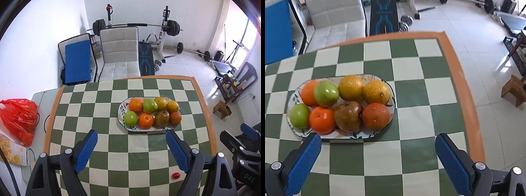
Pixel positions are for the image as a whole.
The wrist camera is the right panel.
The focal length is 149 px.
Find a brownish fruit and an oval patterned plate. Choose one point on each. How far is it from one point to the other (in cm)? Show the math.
Brownish fruit: pixel (348, 115), depth ≈ 27.5 cm
Oval patterned plate: pixel (296, 131), depth ≈ 31.3 cm
Gap across the image ≈ 14.7 cm
Depth gap = 31.3 - 27.5 = 3.8 cm
Straight-line distance = √(gap across the image² + depth gap²) = √(14.7² + 3.8²) = 15.2 cm
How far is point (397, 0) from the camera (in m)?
1.845
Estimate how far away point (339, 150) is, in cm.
31.1
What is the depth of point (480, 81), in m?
1.143
